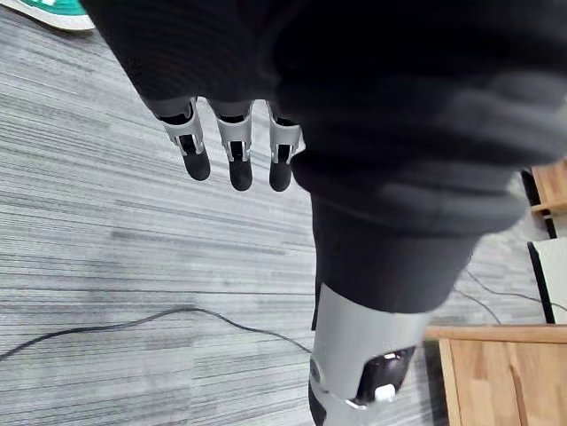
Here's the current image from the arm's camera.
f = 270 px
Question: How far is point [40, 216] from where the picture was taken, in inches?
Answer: Around 19.9 in

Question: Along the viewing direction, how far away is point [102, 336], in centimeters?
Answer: Around 50.2 cm

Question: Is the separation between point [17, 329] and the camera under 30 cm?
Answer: No

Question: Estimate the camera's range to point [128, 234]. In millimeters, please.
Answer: Around 568 mm

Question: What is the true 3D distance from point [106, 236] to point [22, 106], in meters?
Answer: Around 0.313 m

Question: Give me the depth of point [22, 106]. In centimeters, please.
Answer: Around 53.6 cm

